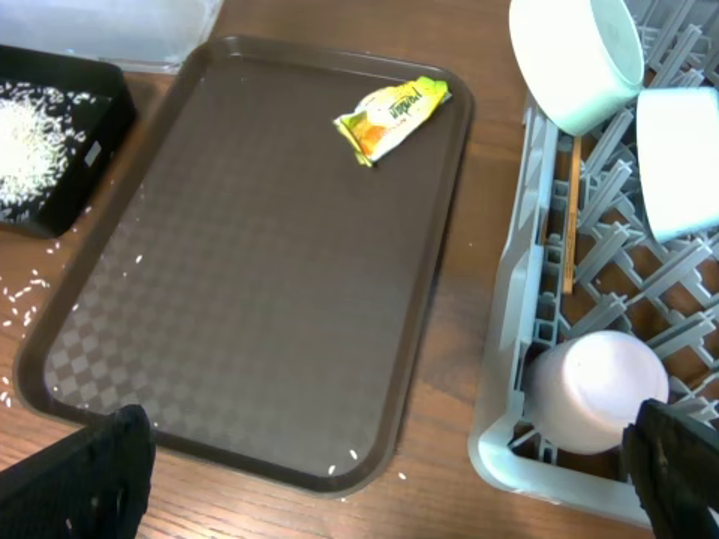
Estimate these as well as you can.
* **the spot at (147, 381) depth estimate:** 38 cm
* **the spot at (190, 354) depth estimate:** 39 cm
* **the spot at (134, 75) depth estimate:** 52 cm
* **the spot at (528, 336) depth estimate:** 28 cm
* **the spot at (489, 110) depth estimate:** 48 cm
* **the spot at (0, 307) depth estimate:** 42 cm
